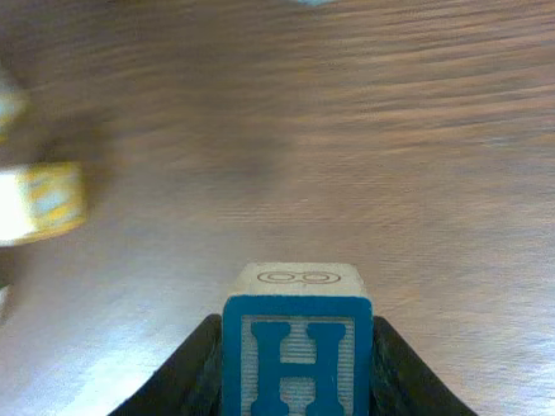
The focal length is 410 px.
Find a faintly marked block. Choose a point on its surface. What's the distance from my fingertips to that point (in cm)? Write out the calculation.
Where the fingertips would meet: at (293, 337), depth ≈ 9.5 cm
Faintly marked block: at (299, 318), depth ≈ 7.4 cm
Forward = object depth - fingertip depth = 7.4 - 9.5 = -2.1 cm
Right of the fingertips ≈ 0.1 cm
Down from the fingertips ≈ -1.1 cm
Total distance = sqrt(forward^2 + right^2 + down^2) = sqrt((-2.1)^2 + 0.1^2 + (-1.1)^2) = 2.4 cm
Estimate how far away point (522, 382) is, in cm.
15.3
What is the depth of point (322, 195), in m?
0.166
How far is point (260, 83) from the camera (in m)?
0.167
